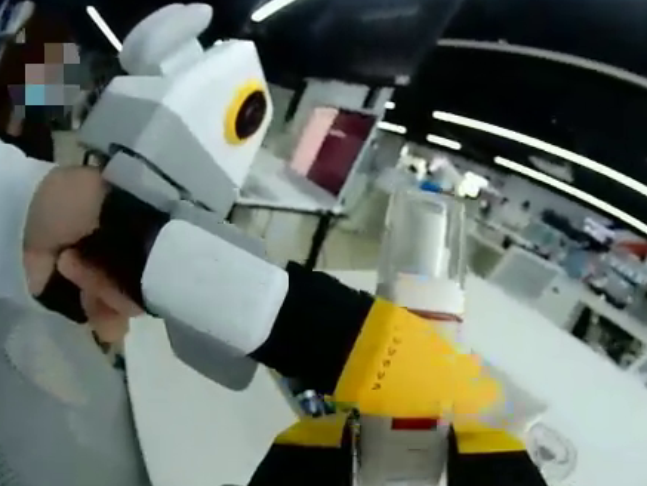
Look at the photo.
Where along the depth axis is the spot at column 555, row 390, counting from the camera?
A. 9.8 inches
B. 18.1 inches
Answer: B.
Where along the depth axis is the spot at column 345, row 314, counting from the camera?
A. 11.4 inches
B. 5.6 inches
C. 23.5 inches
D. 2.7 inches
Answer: D.
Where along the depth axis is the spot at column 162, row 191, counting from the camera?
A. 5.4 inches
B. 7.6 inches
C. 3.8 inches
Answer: C.
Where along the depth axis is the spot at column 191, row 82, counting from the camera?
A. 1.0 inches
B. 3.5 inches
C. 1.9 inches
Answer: B.
